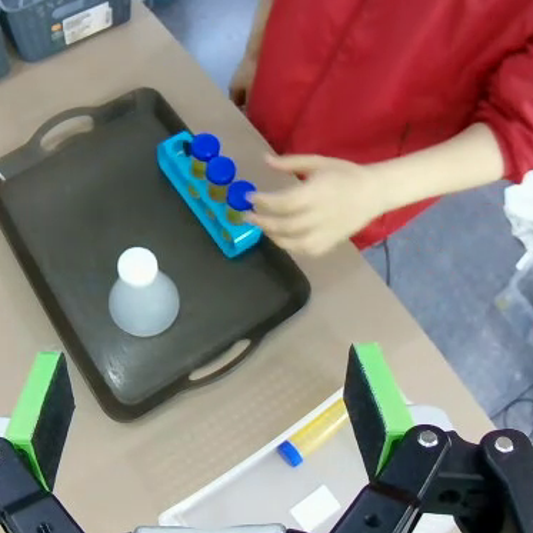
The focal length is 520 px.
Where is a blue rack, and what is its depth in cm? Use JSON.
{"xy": [233, 239], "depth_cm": 61.1}
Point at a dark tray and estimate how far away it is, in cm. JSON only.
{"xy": [80, 199], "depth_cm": 68.0}
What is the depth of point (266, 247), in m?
0.647
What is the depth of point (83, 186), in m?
0.688
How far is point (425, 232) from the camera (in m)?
1.690
